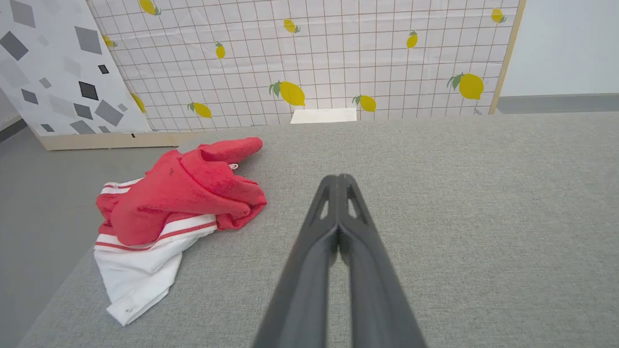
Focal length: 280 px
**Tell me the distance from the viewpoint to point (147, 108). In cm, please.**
102.4 centimeters

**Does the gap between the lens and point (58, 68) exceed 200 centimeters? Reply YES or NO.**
NO

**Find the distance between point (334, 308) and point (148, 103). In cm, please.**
106.3 centimeters

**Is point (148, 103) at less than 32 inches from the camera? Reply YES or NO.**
NO

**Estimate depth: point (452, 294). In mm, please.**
201 millimeters

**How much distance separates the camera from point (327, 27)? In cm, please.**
77.4 centimeters

